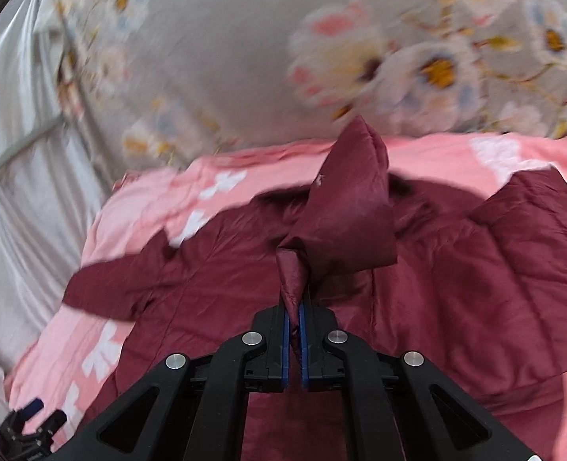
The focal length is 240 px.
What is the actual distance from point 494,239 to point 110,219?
2.478 ft

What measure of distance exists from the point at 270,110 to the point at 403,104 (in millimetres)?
253

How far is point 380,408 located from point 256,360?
1.64 inches

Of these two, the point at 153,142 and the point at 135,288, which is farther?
the point at 153,142

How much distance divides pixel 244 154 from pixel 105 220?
427mm

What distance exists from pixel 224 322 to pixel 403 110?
44.2cm

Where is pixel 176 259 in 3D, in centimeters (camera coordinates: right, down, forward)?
(-17.4, 4.6, 36.8)

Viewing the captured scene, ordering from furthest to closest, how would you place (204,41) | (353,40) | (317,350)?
(204,41)
(353,40)
(317,350)

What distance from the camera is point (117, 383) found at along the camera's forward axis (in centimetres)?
20.7

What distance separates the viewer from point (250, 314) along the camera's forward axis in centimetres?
24.3

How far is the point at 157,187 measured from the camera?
57.7 cm

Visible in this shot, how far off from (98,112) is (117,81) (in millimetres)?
151

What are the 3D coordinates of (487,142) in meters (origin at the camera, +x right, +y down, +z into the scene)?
(0.358, -0.156, 0.299)

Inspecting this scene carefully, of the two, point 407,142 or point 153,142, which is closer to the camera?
point 407,142

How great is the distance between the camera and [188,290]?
30.4 cm

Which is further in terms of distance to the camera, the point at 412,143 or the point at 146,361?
the point at 412,143

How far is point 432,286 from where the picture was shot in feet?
0.614

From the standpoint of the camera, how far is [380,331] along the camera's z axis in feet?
0.574

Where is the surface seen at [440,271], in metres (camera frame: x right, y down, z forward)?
(0.146, 0.039, 0.192)

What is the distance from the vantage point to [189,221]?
18.97 inches

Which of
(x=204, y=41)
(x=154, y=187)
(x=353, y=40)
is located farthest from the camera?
(x=154, y=187)

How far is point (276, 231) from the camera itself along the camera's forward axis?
32.0 cm

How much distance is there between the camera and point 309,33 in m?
0.286
